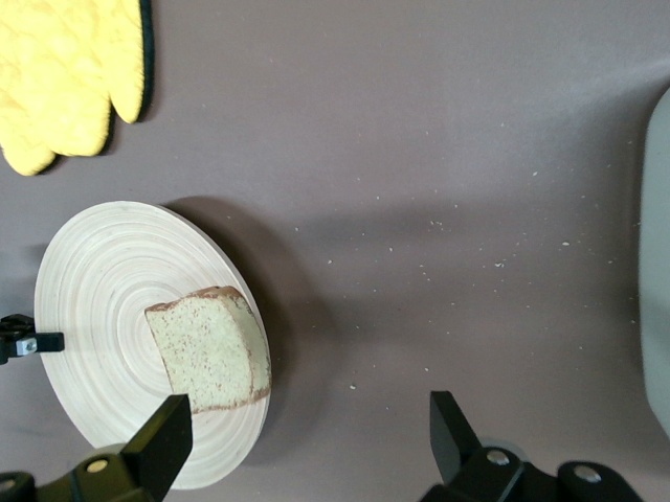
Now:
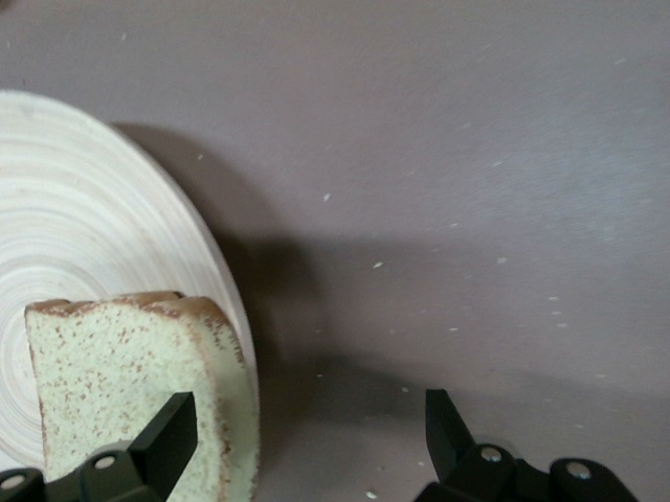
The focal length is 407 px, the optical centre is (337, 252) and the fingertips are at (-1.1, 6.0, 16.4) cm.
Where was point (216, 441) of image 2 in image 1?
[245, 352]
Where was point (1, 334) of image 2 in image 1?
[133, 328]
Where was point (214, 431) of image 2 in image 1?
[243, 347]
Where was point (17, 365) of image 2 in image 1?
[145, 344]
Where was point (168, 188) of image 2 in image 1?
[199, 235]
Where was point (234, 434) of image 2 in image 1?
[252, 347]
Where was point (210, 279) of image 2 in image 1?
[229, 276]
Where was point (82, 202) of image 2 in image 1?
[159, 248]
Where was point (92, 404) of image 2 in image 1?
[188, 352]
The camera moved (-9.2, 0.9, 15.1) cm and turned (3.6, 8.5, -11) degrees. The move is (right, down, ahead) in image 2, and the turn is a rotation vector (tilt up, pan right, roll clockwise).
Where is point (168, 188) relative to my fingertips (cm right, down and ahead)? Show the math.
Same point in image 1: (199, 235)
Lens distortion: small
Without the rotation = (199, 235) rotated by (-3.6, -8.5, 11) degrees = (132, 227)
Parallax in y = 227 - 188 = 39 px
Pixels from centre = 227 - 252 = -25 px
Depth = (focal length × move down - pixels from centre × move ahead) / parallax = (407 × 0.9 - (-25) × 15.1) / 39 = (366.3 - (-377.5)) / 39 = 743.8 / 39 = 19.1 cm
Right of the camera = (x - centre x) × depth / focal length = (168 - 337) × 19.1 / 407 = -7.9 cm
Down from the camera = (y - centre y) × depth / focal length = (188 - 252) × 19.1 / 407 = -3.0 cm
Offset = (right, down, depth) - fingertips = (-7.9, -3.0, 19.1) - (-1.1, 6.0, 16.4) = (-6.8, -9.0, 2.7) cm
Would closing now pinch that exact spot? no
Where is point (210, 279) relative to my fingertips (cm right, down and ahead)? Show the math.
Same point in image 1: (229, 276)
Lens distortion: small
Without the rotation = (229, 276) rotated by (-3.6, -8.5, 11) degrees = (156, 275)
Parallax in x = 156 - 210 = -54 px
Pixels from centre = 156 - 337 = -181 px
Depth = (focal length × move right - pixels from centre × move ahead) / parallax = (407 × (-9.2) - (-181) × 15.1) / (-54) = (-3744.4 - (-2733.1)) / (-54) = -1011.3 / (-54) = 18.7 cm
Right of the camera = (x - centre x) × depth / focal length = (210 - 337) × 18.7 / 407 = -5.8 cm
Down from the camera = (y - centre y) × depth / focal length = (279 - 252) × 18.7 / 407 = 1.2 cm
Offset = (right, down, depth) - fingertips = (-5.8, 1.2, 18.7) - (-1.1, 6.0, 16.4) = (-4.7, -4.8, 2.3) cm
Would closing now pinch that exact spot? no
